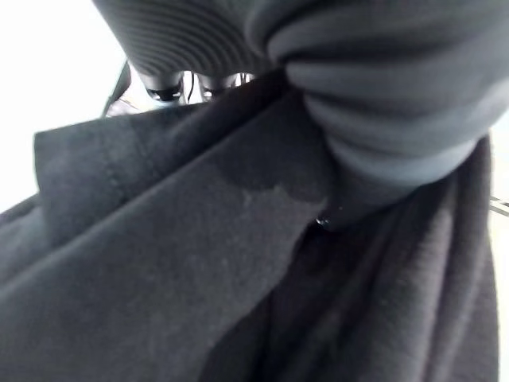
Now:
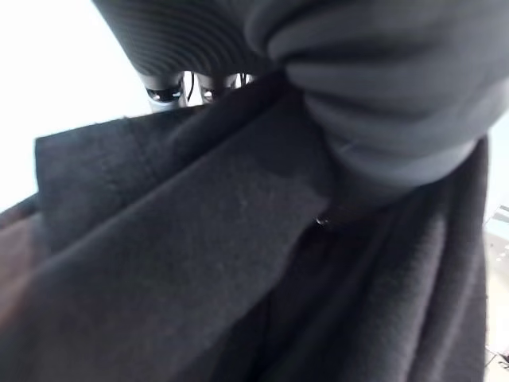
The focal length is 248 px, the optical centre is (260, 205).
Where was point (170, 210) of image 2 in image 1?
moved
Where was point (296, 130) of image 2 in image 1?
moved
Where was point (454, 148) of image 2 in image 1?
on the gripper
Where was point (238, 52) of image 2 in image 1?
on the gripper
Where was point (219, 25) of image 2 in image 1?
on the gripper
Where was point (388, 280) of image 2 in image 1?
on the gripper
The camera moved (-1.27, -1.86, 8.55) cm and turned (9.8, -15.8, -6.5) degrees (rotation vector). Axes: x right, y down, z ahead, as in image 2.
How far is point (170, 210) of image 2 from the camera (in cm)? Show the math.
In image 1: it moved, so can't triangulate
Depth ≈ 6.2 cm
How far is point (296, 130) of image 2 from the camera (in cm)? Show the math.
In image 1: it moved, so can't triangulate
Depth ≈ 7.3 cm
